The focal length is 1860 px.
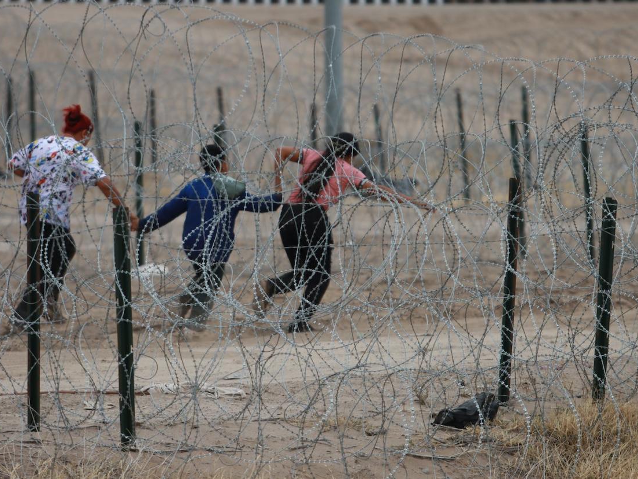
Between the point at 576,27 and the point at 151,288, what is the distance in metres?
62.9

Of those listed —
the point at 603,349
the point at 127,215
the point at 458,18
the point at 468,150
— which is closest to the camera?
the point at 127,215

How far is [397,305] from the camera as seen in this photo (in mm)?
8315

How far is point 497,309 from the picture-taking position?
14.7 m

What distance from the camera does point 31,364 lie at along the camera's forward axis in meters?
8.15

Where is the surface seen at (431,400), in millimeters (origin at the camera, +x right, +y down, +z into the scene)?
(554, 791, 9192)

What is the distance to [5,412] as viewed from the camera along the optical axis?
885cm

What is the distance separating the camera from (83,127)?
11802 mm

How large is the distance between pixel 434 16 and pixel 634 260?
61580 millimetres

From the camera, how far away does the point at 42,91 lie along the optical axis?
38739 mm

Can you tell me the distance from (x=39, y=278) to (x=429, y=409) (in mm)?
2216

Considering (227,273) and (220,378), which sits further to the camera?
(227,273)

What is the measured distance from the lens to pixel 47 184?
1112 cm

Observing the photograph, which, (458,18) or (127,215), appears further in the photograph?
(458,18)

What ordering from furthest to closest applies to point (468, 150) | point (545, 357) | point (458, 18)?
1. point (458, 18)
2. point (468, 150)
3. point (545, 357)

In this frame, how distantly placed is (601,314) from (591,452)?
0.71m

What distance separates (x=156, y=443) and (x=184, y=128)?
16.9 meters

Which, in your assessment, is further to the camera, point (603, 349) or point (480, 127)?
point (480, 127)

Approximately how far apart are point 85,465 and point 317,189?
15.6 feet

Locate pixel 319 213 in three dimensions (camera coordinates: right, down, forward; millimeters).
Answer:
(6, -175, 12399)

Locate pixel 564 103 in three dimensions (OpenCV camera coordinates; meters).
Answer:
(6.19, -3.41, 46.95)

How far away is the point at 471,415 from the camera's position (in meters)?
8.79

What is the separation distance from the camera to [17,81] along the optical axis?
107 ft
